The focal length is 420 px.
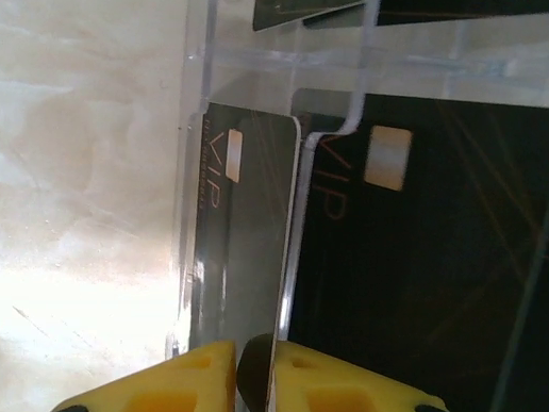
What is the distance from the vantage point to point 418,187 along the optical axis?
7.3cm

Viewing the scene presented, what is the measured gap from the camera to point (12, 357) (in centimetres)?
12.6

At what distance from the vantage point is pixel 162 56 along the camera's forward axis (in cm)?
11.1

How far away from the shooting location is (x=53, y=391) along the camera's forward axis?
0.132 metres

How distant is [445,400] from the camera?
0.249 feet

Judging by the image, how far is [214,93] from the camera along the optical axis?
0.115 meters

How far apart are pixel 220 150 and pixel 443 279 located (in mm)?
62

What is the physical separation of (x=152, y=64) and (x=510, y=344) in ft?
0.336

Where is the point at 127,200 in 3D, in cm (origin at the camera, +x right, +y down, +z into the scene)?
(-4.3, -0.2, 12.0)

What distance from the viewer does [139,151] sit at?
11.7 cm

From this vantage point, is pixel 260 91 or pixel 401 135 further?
pixel 260 91

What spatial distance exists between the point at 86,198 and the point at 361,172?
3.14 inches

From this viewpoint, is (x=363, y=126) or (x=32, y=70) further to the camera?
(x=32, y=70)

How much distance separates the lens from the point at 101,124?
113 millimetres

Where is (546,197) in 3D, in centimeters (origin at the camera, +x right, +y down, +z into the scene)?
(3.9, -0.1, 6.3)

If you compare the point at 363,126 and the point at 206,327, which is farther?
the point at 206,327

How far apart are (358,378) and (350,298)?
0.016 metres

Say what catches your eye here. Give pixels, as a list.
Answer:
- clear plastic stand (192, 102)
